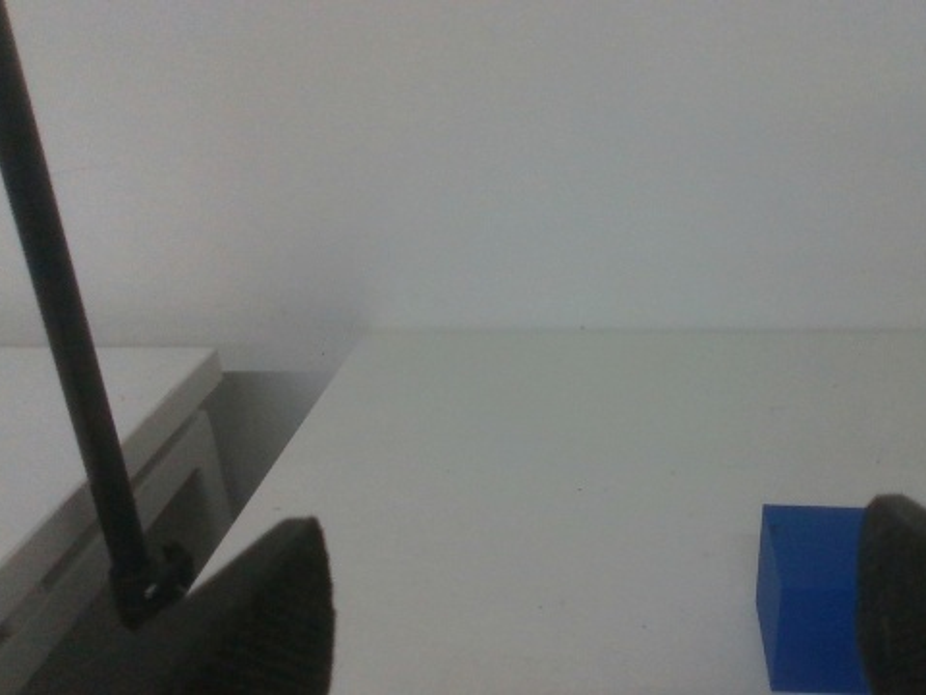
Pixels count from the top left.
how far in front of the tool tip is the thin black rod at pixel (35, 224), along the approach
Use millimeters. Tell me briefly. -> The thin black rod at pixel (35, 224): 307 millimetres.
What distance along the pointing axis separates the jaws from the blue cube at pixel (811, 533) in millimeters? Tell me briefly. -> Still 183 millimetres.
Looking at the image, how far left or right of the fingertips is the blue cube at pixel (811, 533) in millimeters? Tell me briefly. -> From here, 87 millimetres right.
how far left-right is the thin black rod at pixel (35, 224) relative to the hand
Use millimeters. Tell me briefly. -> It's 254 millimetres left.
